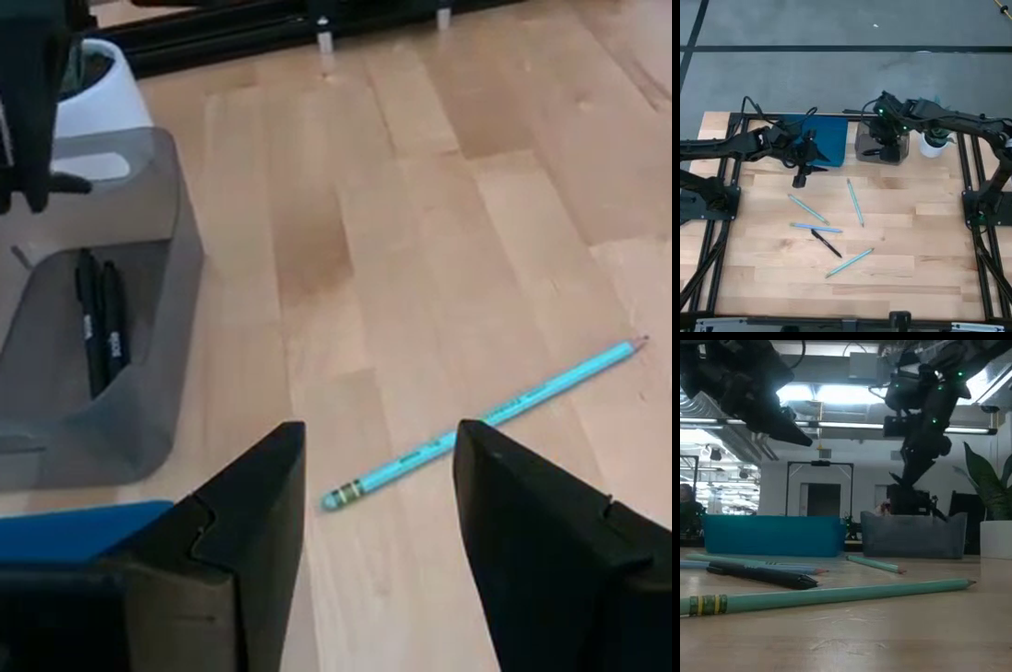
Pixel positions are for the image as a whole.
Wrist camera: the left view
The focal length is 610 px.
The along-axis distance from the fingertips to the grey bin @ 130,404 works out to 13.9 cm.
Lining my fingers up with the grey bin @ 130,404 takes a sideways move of 9.6 cm left.
